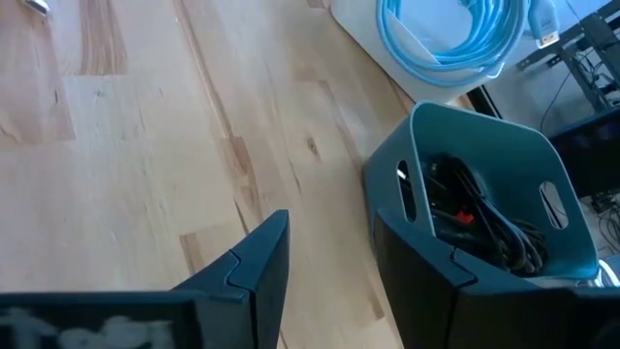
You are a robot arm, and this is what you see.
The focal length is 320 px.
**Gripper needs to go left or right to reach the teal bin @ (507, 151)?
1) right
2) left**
1) right

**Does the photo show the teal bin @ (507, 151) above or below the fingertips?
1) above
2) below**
1) above

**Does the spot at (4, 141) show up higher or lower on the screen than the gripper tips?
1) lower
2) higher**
2) higher

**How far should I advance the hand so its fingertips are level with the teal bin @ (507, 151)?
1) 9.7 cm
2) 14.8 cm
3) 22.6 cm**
3) 22.6 cm

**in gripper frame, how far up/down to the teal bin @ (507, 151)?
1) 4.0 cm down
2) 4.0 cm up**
1) 4.0 cm down

